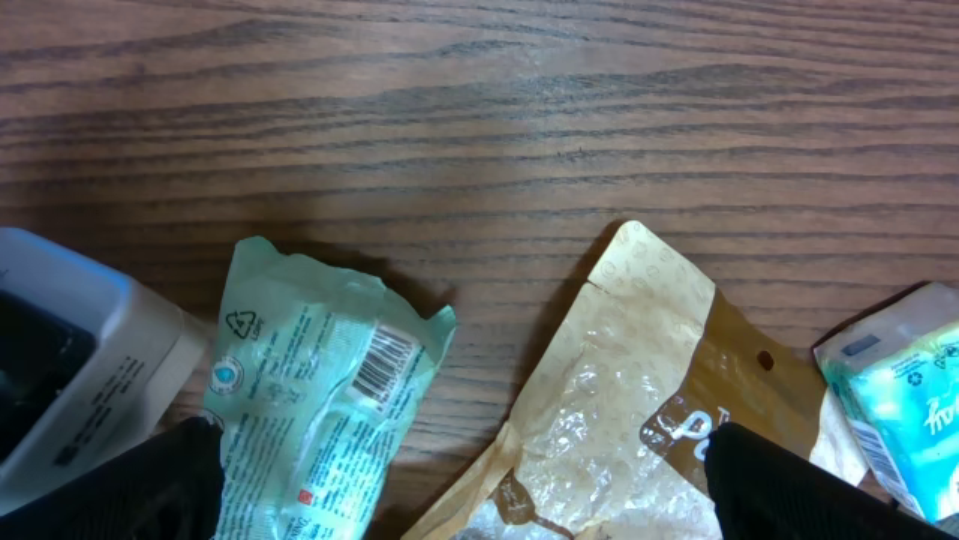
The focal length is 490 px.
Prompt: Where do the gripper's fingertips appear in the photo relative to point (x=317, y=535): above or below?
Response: above

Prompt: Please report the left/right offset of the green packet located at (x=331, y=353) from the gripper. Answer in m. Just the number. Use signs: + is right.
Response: -0.048

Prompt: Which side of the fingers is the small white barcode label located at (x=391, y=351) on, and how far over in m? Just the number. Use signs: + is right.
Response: -0.028

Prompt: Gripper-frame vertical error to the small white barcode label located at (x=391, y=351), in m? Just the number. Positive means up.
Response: -0.023

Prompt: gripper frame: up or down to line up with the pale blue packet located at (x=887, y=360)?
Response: down

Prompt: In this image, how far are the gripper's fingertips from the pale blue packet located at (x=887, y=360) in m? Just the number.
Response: 0.157

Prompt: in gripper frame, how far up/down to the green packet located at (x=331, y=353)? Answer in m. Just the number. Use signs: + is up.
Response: -0.022

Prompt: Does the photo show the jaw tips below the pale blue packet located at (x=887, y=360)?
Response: yes

